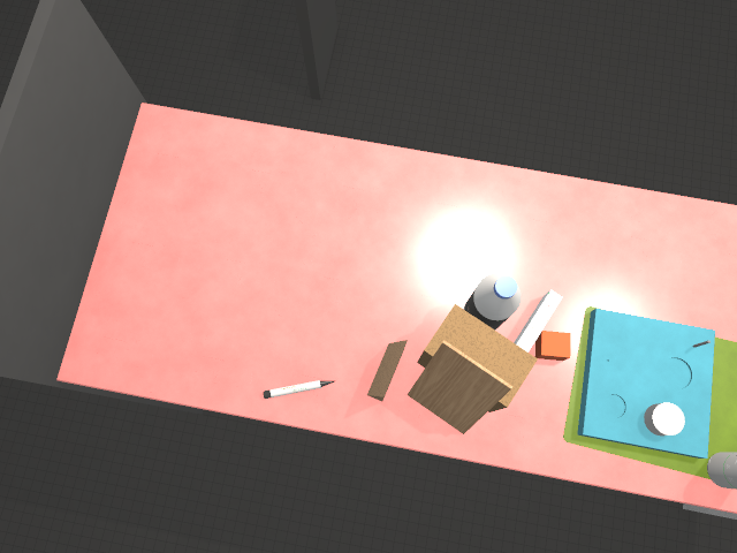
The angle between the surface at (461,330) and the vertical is 90 degrees.
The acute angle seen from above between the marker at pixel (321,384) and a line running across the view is 11 degrees.
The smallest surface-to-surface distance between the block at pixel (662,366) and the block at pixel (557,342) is 3cm.
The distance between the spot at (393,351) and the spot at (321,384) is 13cm.
